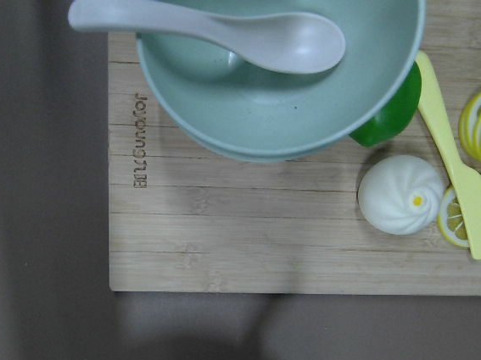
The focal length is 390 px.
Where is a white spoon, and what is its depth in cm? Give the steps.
Position in the image: (289, 42)
Opposite edges: (70, 25), (344, 46)
Span in pixels = √((344 - 70)² + (46 - 25)²) = 275 px
True span ≈ 14.9 cm
Distance = focal length × true span / span in pixels = 390 × 14.9 / 275 = 21.1 cm
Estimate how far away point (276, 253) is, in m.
0.314
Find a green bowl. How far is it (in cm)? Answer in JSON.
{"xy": [252, 113], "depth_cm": 23.6}
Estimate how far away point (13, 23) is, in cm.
28.9
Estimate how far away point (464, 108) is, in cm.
30.0
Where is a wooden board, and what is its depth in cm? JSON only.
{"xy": [215, 224], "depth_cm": 30.8}
